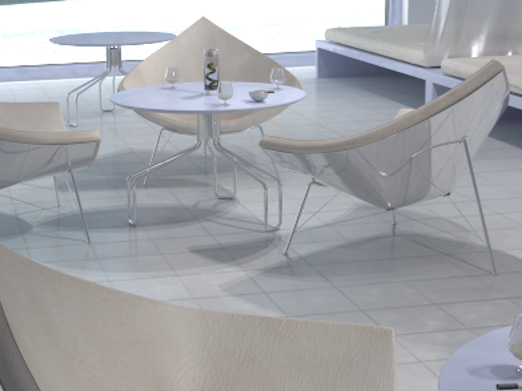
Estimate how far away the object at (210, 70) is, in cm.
498.6
